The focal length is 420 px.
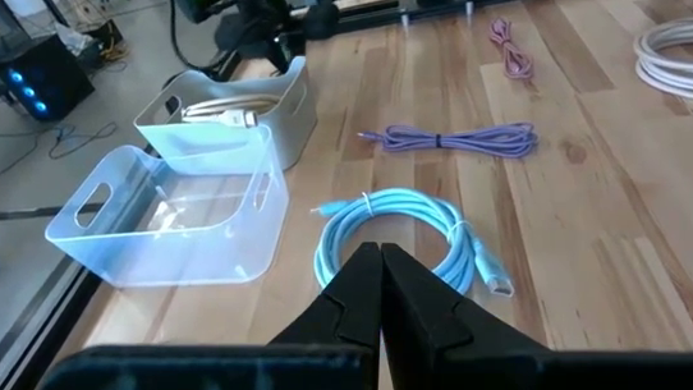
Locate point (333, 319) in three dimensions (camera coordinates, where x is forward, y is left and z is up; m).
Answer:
(0.066, 0.002, -0.020)

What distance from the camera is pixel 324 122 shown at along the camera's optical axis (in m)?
0.55

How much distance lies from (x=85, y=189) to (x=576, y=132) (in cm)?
49.6

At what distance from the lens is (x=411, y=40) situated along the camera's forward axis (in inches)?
26.24

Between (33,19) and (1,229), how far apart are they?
2.36 meters

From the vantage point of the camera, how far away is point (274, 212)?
0.40m

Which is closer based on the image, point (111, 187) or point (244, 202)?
point (244, 202)

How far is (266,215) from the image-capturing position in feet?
1.26

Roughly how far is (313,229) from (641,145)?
31.6 cm

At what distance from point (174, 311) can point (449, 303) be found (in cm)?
35.8

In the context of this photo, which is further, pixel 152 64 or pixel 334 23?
pixel 152 64

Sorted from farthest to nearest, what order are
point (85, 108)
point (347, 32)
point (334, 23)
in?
point (85, 108) > point (347, 32) > point (334, 23)

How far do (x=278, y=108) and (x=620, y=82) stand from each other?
1.242 ft

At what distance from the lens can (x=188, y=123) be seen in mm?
452

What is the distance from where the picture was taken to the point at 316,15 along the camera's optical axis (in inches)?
22.26

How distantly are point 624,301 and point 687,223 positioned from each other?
91 millimetres

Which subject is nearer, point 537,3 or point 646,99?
point 646,99

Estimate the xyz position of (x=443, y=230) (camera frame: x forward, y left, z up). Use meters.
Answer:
(0.355, -0.082, -0.031)

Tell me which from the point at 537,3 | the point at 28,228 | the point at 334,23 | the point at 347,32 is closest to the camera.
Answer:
the point at 334,23

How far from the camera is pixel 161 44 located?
3938 mm

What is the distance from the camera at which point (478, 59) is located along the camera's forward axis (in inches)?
22.45

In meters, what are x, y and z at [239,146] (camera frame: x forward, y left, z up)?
(0.458, 0.118, 0.054)

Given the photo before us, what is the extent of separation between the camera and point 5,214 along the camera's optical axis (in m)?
2.29
